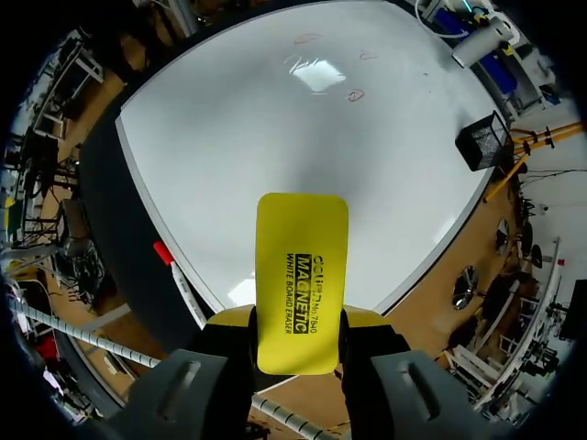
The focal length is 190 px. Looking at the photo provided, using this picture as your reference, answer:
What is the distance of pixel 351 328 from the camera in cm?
7.7

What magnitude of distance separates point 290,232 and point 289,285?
0.025 meters

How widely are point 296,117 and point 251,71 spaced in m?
0.123

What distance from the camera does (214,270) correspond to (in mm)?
228

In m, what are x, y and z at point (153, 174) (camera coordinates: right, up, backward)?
(-0.217, 0.075, -0.223)

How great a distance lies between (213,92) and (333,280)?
12.16 inches

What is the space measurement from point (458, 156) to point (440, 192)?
9.9 centimetres

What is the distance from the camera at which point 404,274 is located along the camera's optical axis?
0.792ft

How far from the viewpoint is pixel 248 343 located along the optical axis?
2.66 inches

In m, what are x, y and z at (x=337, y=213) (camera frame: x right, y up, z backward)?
(0.020, 0.006, -0.095)

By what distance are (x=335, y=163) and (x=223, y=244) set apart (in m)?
0.174

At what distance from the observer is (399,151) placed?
9.44 inches

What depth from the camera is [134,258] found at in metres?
0.222

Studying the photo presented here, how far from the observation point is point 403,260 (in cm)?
24.1

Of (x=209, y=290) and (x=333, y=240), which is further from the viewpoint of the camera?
(x=209, y=290)

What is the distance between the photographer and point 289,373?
82 millimetres

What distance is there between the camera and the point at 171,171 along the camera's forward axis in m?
0.225

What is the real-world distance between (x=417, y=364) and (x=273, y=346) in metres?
0.067

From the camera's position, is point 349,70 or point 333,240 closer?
point 333,240

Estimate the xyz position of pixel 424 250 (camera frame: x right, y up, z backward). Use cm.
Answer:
(18.7, -3.9, -24.3)
